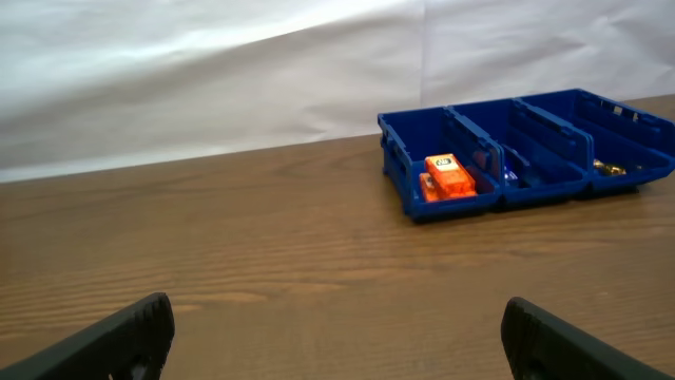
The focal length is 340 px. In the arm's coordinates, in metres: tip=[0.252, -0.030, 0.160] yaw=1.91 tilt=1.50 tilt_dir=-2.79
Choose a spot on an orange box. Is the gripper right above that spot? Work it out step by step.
Orange box: pixel (454, 181)
Going straight down, the gripper lands: below the image
Error right in the image: about 0.111 m
Error up in the image: about 0.279 m
Image right, in the arm's axes = (cos(yaw), sin(yaw)) = (cos(1.91), sin(1.91)) = (-0.333, 0.943)
Image up, in the arm's axes = (-sin(yaw), cos(yaw)) = (-0.943, -0.333)
Move = error right * image right + error up * image up = 0.111 * (-0.333, 0.943) + 0.279 * (-0.943, -0.333) = (-0.300, 0.012) m
New position = tip + move = (0.252, -0.030) + (-0.300, 0.012) = (-0.048, -0.018) m
Length of the move = sqrt((-0.300)^2 + 0.012^2) = 0.300 m
Lined up (within 0.02 m)? 0.300 >= 0.02, so no
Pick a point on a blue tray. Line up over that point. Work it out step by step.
Blue tray: pixel (540, 135)
Going straight down, the gripper lands: below the image
Error right in the image: about 0.233 m
Error up in the image: about 0.354 m
Image right, in the arm's axes = (cos(yaw), sin(yaw)) = (cos(1.91), sin(1.91)) = (-0.333, 0.943)
Image up, in the arm's axes = (-sin(yaw), cos(yaw)) = (-0.943, -0.333)
Move = error right * image right + error up * image up = 0.233 * (-0.333, 0.943) + 0.354 * (-0.943, -0.333) = (-0.411, 0.102) m
New position = tip + move = (0.252, -0.030) + (-0.411, 0.102) = (-0.159, 0.072) m
Length of the move = sqrt((-0.411)^2 + 0.102^2) = 0.423 m
Lined up to begin with (within 0.02 m)? 0.423 >= 0.02, so no
